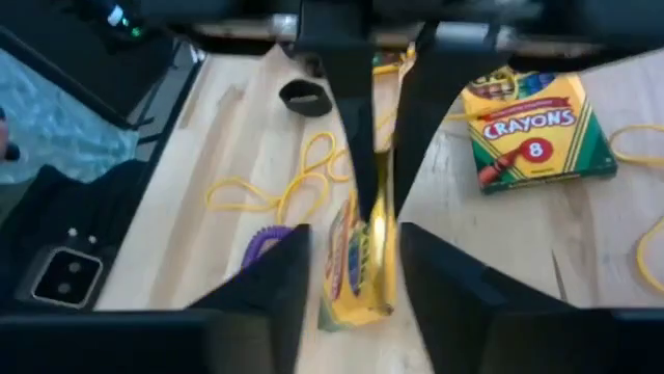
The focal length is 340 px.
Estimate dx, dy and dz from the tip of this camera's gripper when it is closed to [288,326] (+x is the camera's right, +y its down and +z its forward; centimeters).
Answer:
(-1.9, 1.2, -3.7)

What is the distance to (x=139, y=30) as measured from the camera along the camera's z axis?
0.604 metres

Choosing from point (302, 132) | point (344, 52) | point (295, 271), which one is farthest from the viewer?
point (302, 132)

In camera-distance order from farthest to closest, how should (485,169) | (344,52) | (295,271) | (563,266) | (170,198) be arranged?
(170,198) → (485,169) → (563,266) → (344,52) → (295,271)

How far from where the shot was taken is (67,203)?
33.2 centimetres

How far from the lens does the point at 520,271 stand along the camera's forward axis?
7.21 inches

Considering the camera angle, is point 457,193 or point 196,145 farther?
point 196,145

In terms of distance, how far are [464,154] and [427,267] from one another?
0.549 feet

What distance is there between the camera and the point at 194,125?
0.389 metres

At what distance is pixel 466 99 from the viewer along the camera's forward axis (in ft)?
0.786

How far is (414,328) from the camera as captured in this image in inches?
7.49

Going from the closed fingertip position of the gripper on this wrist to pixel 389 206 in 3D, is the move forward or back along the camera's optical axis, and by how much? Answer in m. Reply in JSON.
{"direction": "forward", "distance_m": 0.028}

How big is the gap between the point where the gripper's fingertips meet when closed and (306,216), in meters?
0.154

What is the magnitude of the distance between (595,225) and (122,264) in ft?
1.209

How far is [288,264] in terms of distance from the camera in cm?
7.6

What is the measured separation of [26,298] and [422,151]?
0.322 metres

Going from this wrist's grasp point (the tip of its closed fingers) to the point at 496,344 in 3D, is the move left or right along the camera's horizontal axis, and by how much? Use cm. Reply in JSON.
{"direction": "right", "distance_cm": 1.8}

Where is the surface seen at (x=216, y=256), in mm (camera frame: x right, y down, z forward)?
(-93, 58, 277)

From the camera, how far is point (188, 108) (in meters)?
0.414

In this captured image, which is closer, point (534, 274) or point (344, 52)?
point (344, 52)

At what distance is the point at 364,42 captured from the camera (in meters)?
0.115

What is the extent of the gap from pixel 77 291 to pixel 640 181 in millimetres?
414

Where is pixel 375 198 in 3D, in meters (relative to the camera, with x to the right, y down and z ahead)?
(0.019, 0.006, 0.142)

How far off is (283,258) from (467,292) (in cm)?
4.0

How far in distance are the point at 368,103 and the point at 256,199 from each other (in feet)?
0.595

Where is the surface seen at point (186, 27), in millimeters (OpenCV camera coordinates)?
(-55, -60, 129)

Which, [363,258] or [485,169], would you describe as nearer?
[363,258]
